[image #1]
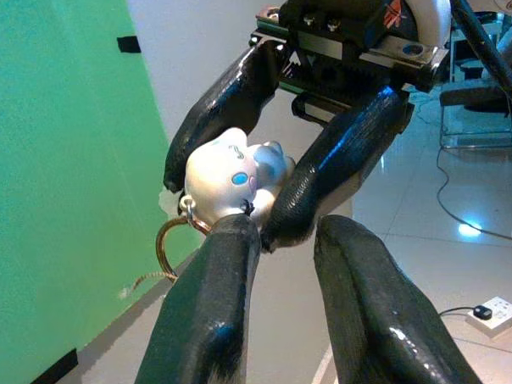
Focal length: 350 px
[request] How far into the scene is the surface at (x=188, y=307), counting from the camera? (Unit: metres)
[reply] 0.061
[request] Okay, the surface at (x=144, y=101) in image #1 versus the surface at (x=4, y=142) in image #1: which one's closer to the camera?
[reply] surface at (x=4, y=142) in image #1
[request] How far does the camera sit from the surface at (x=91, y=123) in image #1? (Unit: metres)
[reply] 0.338
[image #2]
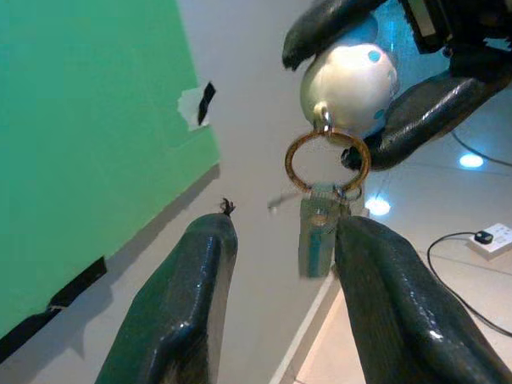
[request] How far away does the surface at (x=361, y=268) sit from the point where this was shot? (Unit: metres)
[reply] 0.079
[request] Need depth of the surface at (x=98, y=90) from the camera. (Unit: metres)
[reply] 0.298
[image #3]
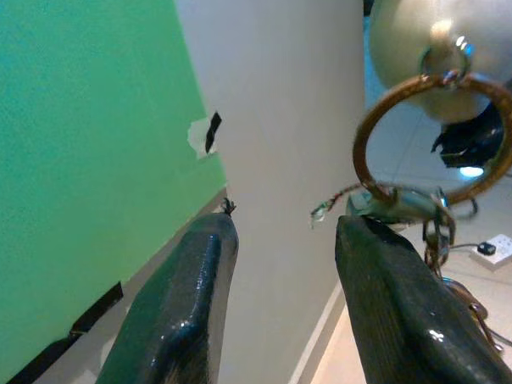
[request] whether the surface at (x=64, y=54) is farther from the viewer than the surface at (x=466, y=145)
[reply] Yep
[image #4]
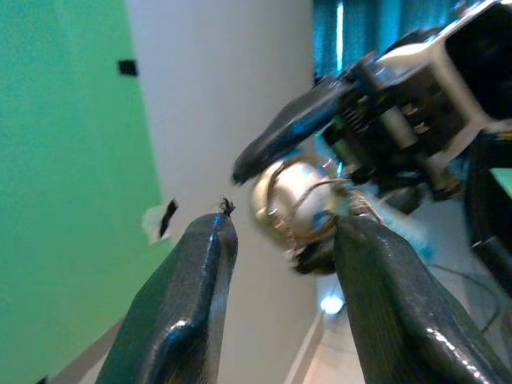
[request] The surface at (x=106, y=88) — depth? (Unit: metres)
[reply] 0.351
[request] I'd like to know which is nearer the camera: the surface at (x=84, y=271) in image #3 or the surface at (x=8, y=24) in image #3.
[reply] surface at (x=8, y=24) in image #3
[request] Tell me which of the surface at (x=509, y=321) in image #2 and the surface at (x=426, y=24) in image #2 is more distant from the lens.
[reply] surface at (x=509, y=321) in image #2
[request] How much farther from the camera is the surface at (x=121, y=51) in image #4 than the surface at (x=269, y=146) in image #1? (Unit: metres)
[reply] 0.233
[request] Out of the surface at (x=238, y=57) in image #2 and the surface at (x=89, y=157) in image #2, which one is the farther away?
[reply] surface at (x=238, y=57) in image #2
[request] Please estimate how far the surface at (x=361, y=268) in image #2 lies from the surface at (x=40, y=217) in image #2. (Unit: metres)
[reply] 0.277
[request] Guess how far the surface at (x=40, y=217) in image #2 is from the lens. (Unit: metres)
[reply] 0.275
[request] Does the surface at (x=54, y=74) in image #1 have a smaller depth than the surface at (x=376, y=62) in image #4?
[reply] Nope
